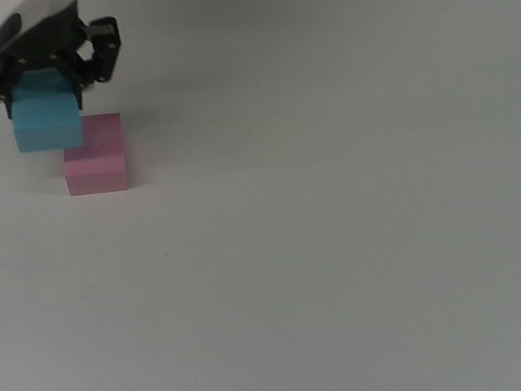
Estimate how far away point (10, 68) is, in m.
0.68
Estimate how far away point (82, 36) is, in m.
0.68
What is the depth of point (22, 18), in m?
0.57
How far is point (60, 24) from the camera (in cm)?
62.4
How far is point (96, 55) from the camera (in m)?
0.73
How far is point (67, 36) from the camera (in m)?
0.64
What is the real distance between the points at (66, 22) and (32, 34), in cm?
2.8
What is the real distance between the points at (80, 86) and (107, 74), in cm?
2.7
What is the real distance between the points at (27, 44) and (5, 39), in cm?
5.6
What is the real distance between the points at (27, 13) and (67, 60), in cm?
12.2
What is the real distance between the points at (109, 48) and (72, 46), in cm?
3.1
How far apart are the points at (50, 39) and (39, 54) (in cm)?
1.7
